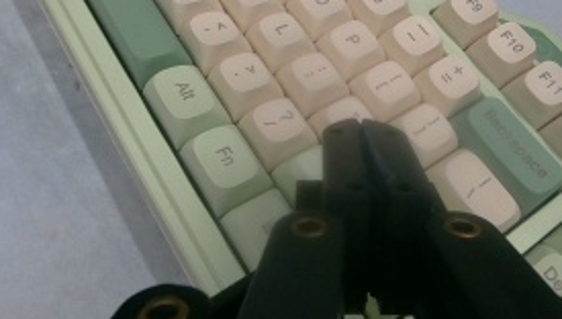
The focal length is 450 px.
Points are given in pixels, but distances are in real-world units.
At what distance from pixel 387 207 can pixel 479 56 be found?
9.4cm

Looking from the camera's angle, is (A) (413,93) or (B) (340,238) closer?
(B) (340,238)

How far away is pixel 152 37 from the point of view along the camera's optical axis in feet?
0.449

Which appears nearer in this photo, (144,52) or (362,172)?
(362,172)

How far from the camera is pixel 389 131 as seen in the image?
10.0cm

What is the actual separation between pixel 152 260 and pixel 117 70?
5.8cm

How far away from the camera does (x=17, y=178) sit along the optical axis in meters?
0.142

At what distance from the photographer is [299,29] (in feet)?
0.470

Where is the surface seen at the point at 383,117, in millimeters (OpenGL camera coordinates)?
(32, 13, -134)

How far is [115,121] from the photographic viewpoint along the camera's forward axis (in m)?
0.133

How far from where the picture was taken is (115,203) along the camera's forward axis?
14.2 cm

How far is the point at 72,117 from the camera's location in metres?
0.153

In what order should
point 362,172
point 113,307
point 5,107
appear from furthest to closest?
point 5,107 → point 113,307 → point 362,172

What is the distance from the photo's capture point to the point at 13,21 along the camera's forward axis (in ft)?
0.549

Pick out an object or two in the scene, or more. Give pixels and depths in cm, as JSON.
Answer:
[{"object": "keys", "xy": [283, 29], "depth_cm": 14.2}]

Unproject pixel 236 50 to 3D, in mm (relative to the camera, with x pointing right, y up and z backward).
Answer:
(-14, 34, -138)

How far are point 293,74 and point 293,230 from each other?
7.3 centimetres

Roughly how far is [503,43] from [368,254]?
0.102 m
